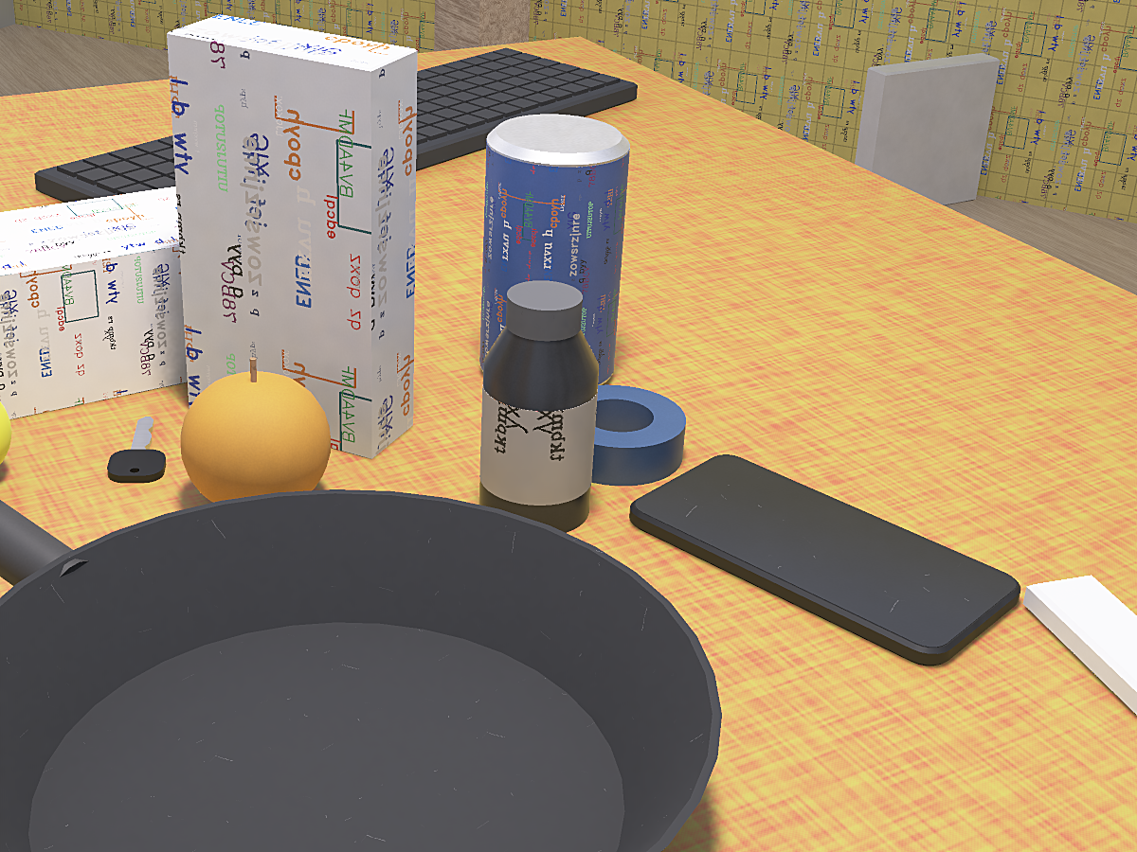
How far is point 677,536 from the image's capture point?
67.2 centimetres

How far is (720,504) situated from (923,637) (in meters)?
0.114

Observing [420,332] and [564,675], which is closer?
[564,675]

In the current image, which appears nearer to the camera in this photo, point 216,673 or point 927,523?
point 216,673

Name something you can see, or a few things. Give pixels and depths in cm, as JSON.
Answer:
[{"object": "key", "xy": [137, 458], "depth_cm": 71.1}]

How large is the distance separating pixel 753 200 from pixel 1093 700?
0.522 meters

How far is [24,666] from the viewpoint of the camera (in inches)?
21.17

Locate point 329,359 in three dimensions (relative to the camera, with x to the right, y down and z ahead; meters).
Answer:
(-0.103, -0.029, 0.714)

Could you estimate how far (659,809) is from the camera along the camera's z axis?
495 millimetres

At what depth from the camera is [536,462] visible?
66.2 cm

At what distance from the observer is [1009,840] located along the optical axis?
52.9 centimetres

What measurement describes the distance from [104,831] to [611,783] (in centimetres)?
15.9

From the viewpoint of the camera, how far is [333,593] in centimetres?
61.0

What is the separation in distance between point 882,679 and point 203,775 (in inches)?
9.58

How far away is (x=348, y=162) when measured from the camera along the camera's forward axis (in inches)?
26.33

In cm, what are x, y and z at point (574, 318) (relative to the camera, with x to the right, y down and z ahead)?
(0.2, -4.2, 64.8)

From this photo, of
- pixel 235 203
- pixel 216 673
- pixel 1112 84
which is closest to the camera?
pixel 216 673

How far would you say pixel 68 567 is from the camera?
1.841ft
